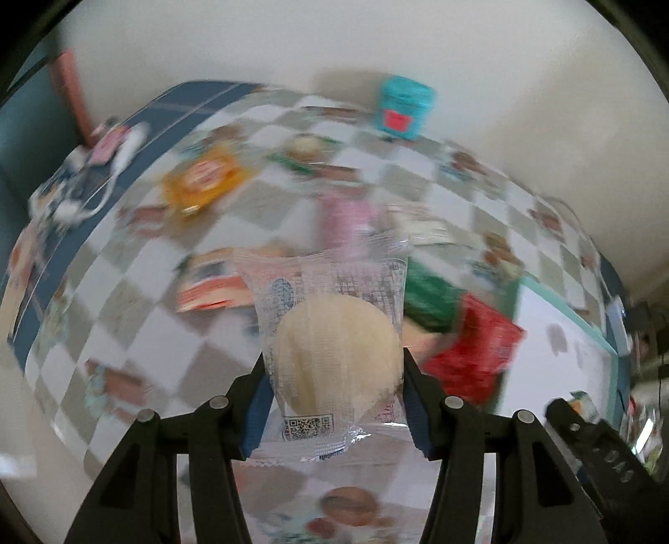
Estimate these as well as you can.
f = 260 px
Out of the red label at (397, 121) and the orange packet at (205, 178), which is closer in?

the orange packet

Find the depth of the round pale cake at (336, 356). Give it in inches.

3.6 inches

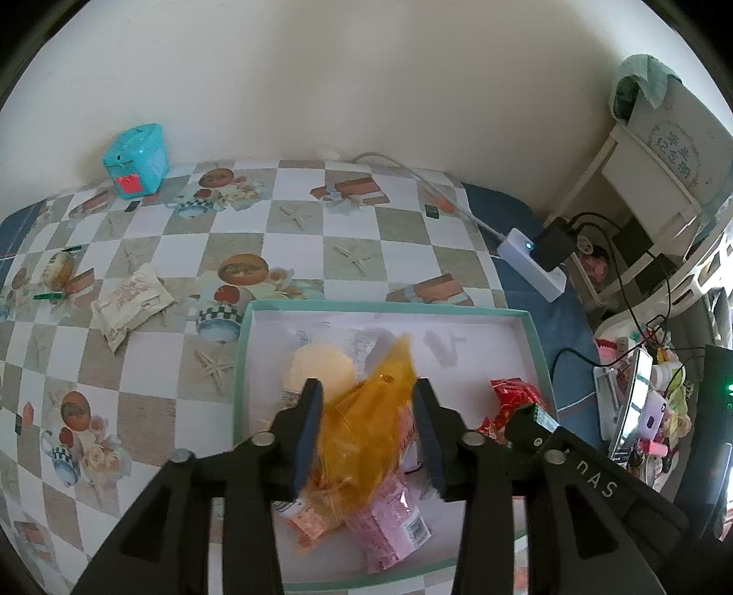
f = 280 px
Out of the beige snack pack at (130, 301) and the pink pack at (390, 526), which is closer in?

the pink pack

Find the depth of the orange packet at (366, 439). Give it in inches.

4.9 inches

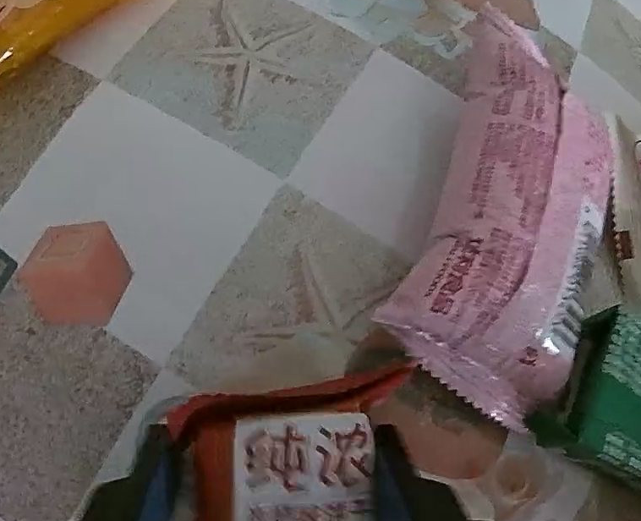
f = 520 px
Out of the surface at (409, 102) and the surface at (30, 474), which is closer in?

the surface at (30, 474)

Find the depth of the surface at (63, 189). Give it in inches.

5.2 inches

